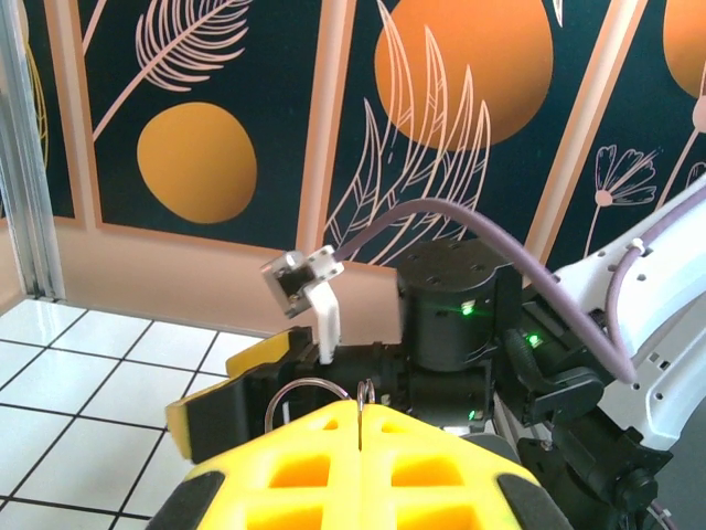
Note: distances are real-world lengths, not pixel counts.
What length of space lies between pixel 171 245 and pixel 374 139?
0.362 meters

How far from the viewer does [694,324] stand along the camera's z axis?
1.190ft

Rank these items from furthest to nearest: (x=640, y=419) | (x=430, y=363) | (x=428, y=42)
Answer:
(x=428, y=42), (x=640, y=419), (x=430, y=363)

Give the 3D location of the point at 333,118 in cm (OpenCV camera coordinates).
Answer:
(-2.4, -20.6, 60.3)

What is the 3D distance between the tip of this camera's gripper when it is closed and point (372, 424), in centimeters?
1.5

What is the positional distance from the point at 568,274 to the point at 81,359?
579 mm

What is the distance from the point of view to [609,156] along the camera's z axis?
610 millimetres

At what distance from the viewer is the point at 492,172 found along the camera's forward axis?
0.627 metres

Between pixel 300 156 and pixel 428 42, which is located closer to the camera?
pixel 428 42

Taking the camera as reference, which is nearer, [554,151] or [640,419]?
[640,419]

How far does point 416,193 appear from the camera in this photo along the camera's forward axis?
25.45 inches

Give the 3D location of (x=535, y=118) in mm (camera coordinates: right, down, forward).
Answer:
(252, -203, 592)

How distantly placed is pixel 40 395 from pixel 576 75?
0.771 meters

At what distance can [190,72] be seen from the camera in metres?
0.583

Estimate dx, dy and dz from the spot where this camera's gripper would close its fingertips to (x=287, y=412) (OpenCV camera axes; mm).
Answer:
(-39, 51, 162)

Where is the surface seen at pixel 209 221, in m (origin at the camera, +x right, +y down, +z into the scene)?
(-0.221, -0.072, 0.679)

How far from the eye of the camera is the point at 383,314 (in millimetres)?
732

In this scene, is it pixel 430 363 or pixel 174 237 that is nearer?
pixel 430 363

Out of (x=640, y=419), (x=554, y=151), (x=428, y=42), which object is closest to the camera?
(x=640, y=419)

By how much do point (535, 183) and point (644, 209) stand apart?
0.172 meters

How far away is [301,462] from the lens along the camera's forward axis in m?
0.072

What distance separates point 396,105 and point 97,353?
0.522 meters

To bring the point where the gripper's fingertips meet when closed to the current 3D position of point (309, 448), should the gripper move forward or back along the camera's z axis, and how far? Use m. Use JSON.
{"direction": "back", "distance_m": 0.022}

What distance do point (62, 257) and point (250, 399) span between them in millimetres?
633

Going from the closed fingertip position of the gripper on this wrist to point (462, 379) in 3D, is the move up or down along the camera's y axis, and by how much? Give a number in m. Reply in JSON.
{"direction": "down", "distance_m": 0.034}

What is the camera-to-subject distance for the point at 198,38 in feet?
1.851

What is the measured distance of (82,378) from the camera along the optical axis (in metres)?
0.536
